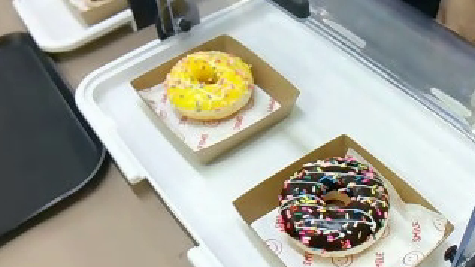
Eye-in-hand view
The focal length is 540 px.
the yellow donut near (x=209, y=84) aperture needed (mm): 91
